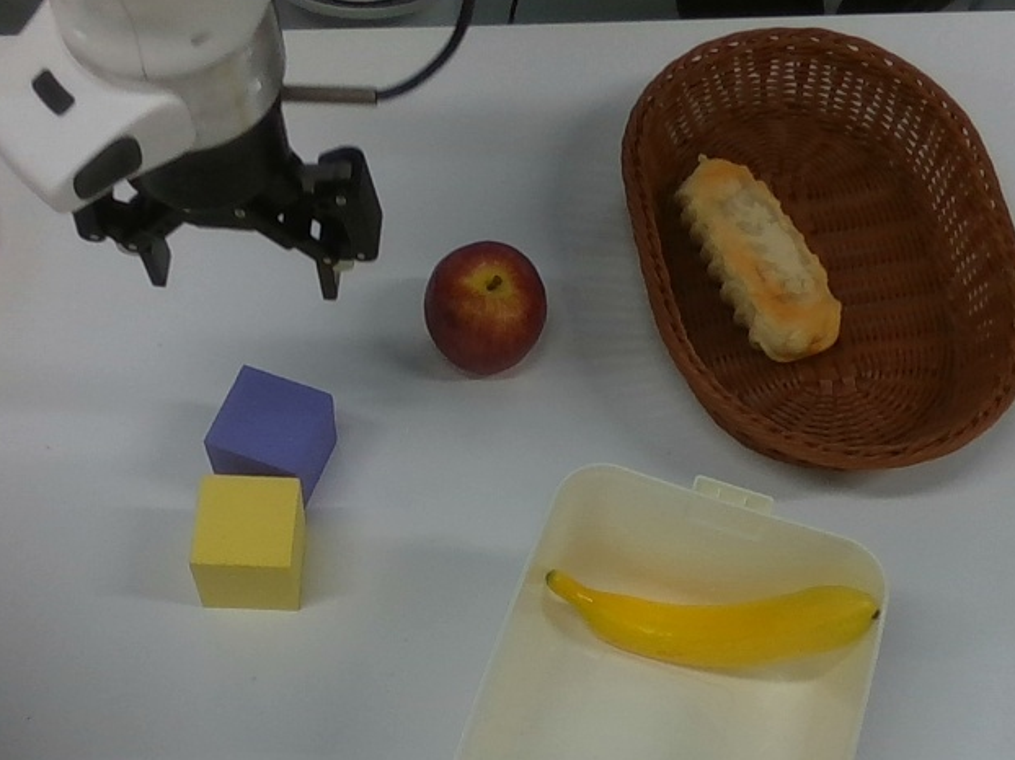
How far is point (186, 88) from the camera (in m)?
0.57
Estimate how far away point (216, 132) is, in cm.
60.6
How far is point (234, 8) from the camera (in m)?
0.56
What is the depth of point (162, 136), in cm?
59.1
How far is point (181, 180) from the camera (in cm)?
64.1
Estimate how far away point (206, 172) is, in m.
0.64
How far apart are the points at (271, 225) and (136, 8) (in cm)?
17.8
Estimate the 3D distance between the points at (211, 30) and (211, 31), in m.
0.001
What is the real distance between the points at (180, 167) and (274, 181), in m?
0.06
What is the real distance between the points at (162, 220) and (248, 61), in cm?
14.6
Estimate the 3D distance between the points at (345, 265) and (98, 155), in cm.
19.4
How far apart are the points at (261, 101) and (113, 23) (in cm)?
8.0
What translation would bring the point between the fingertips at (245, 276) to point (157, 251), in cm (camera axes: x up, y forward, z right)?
0.9, -1.8, -4.4
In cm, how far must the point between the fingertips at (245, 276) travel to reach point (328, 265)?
5.8
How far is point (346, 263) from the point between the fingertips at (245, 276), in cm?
6.0
